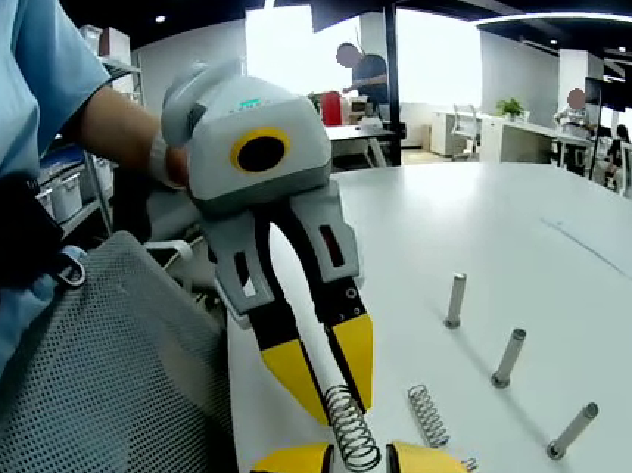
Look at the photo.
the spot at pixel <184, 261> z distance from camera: 1.07 metres
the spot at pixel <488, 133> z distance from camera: 3.31 metres
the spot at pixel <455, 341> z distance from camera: 0.26 metres
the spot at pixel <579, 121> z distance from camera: 2.69 metres
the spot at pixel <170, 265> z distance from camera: 1.12 metres
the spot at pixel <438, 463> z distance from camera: 0.07 metres
